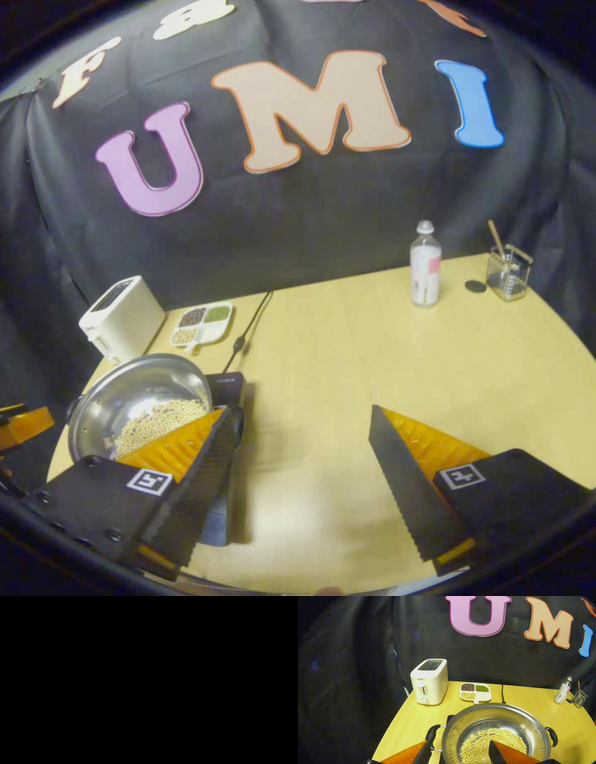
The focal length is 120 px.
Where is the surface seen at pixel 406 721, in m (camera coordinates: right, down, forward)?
(-0.163, 0.177, 0.404)

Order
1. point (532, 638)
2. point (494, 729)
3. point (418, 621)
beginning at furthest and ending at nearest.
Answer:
point (418, 621) → point (532, 638) → point (494, 729)

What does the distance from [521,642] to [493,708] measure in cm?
42.0

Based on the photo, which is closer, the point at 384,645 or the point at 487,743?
the point at 487,743

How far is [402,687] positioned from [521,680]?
2.624ft

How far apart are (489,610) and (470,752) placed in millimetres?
637

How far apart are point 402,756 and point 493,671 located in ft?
2.00

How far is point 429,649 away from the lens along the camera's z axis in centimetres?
62.0

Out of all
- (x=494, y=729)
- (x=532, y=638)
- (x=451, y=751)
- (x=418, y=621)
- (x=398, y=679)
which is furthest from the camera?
(x=398, y=679)

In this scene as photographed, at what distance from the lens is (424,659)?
65.7cm

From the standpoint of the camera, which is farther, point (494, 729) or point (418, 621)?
point (418, 621)

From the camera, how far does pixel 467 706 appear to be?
47.6cm

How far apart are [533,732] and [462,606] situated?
644 millimetres

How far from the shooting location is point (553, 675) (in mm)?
486

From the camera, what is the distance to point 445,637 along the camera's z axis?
0.56 m

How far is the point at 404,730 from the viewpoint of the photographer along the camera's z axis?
0.36 metres

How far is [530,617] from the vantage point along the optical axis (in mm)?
365

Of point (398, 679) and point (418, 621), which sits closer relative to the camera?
point (418, 621)

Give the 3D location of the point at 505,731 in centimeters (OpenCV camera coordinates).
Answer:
(17.2, 16.9, 28.0)

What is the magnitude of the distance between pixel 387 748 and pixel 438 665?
44.3cm

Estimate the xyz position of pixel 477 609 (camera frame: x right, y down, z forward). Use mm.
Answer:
(130, -393, 446)

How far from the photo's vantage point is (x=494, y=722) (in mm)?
304

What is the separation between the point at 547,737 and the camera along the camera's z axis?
0.18 m
